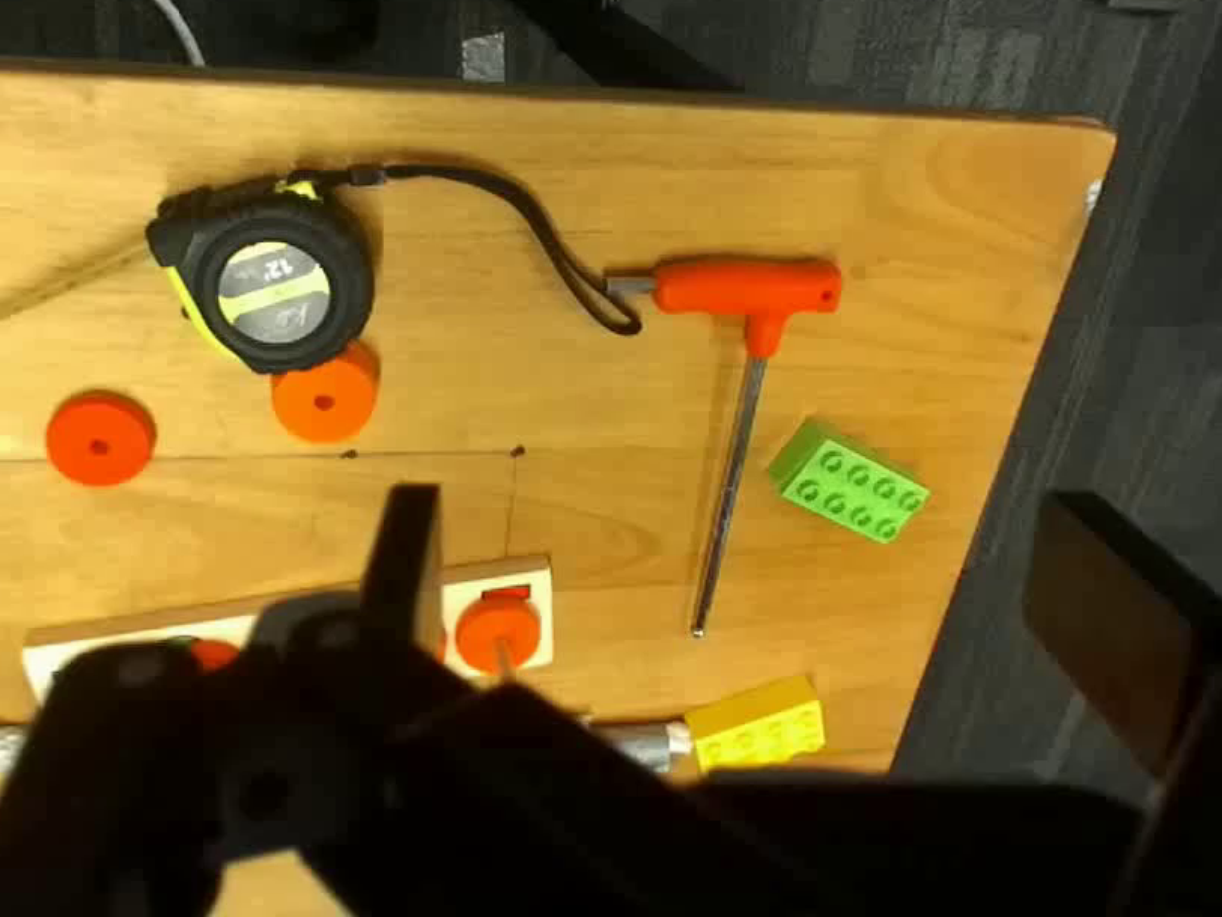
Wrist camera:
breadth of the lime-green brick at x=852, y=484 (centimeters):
4
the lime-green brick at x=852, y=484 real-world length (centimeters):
7
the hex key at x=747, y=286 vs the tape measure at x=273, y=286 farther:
hex key
